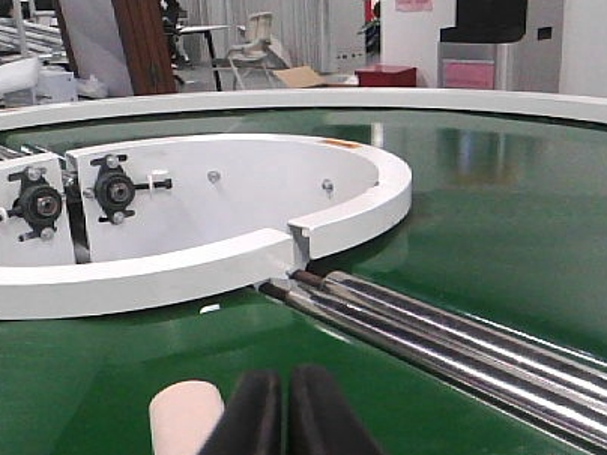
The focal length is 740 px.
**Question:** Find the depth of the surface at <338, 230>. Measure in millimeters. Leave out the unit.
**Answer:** 725

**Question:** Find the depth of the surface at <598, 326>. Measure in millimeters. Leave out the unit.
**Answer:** 579

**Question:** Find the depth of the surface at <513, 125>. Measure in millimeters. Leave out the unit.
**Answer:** 1368

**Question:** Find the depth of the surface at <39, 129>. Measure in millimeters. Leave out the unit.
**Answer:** 1582

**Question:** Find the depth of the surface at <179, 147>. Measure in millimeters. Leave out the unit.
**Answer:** 1163

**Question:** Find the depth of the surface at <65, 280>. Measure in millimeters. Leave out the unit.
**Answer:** 607

